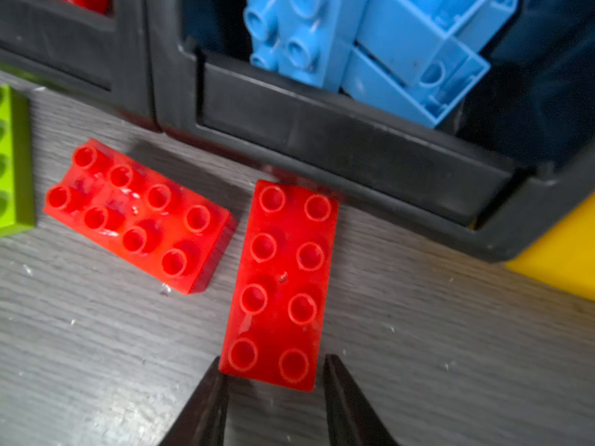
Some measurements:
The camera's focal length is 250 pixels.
Input: Tell me: the spot at pixel column 462, row 425 or the spot at pixel column 283, row 14, which is nearer the camera?
Output: The spot at pixel column 283, row 14
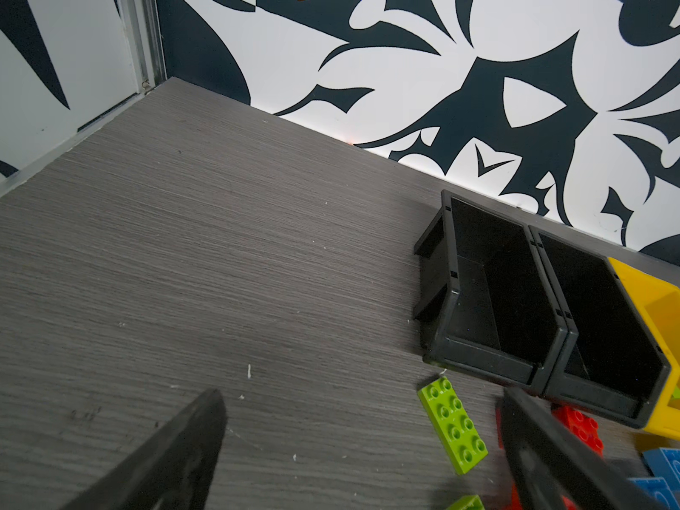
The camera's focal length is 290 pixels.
Input: Tell me: the spot at pixel column 439, row 392 or the spot at pixel column 46, row 112, which is nearer the camera?
Output: The spot at pixel column 439, row 392
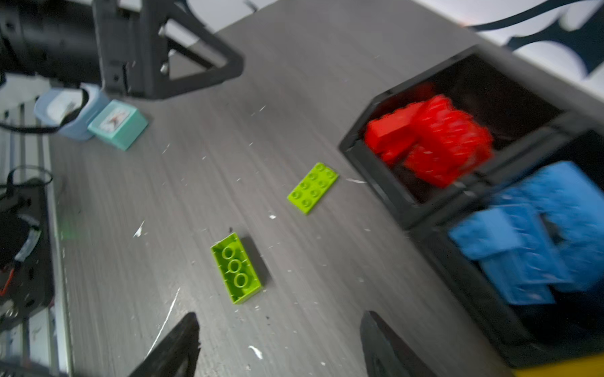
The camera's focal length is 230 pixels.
Input: Tell me: the spot at pixel column 309, row 54 or the spot at pixel column 248, row 362, which is nearer the camera?
Output: The spot at pixel column 248, row 362
